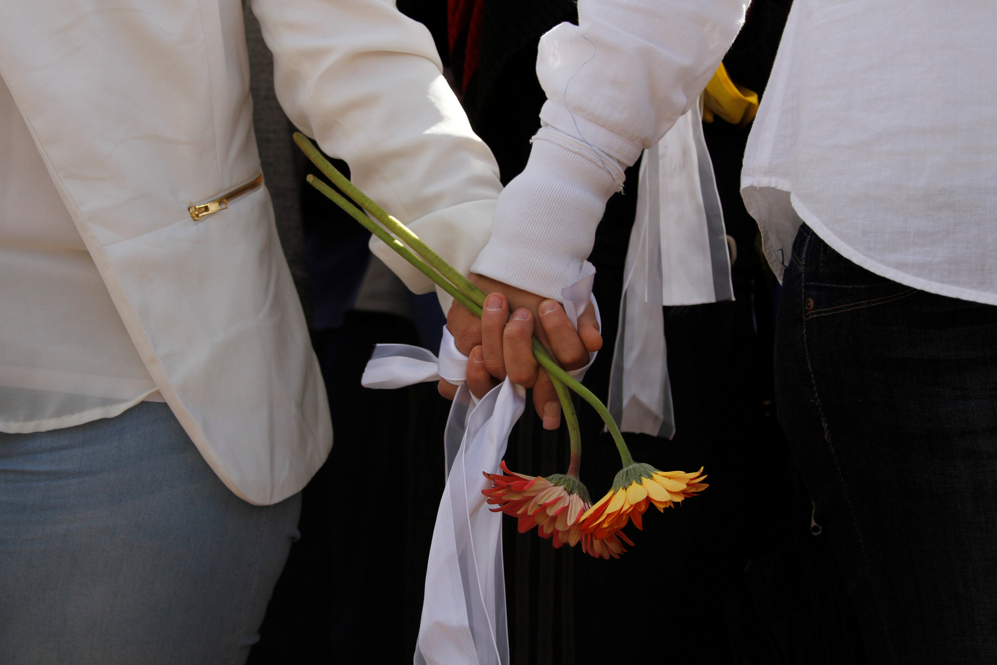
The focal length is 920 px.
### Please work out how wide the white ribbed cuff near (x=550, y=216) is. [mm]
74 mm

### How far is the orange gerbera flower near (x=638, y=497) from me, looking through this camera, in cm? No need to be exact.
54 cm

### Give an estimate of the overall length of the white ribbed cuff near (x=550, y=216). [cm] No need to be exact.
11 cm

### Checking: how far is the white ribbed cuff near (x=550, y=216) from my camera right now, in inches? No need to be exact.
26 in

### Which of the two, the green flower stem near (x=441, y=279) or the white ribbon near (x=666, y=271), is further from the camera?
the white ribbon

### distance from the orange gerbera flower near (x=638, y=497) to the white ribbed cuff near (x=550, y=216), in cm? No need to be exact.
22 cm

